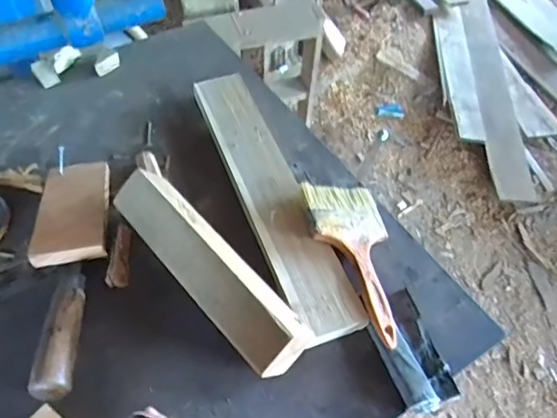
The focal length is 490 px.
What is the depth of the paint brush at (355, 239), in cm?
49.9
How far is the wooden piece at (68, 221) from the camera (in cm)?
52.8
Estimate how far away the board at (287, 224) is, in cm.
56.1
